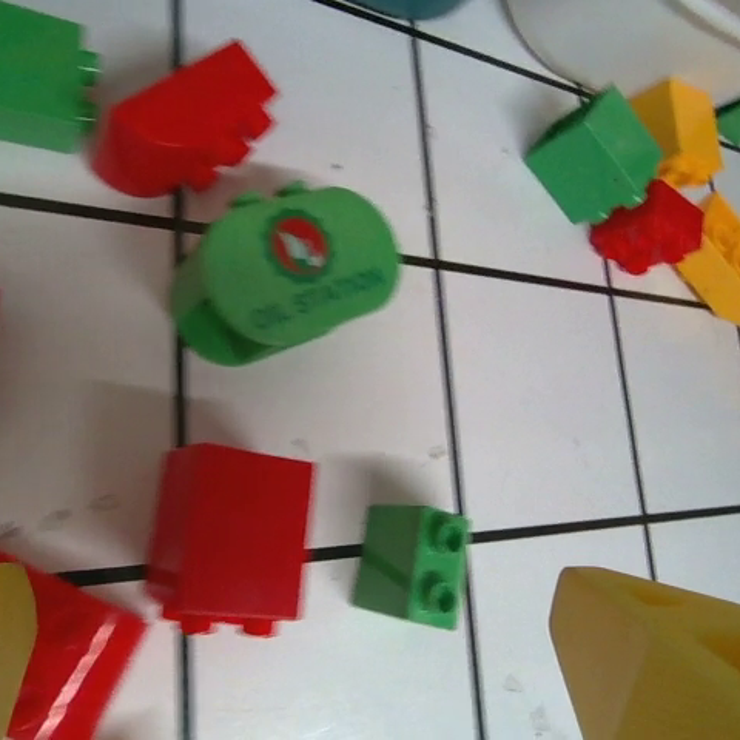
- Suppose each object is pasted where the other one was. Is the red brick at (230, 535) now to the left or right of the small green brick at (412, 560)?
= right
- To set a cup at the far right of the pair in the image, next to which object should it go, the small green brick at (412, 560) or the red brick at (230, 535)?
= the small green brick
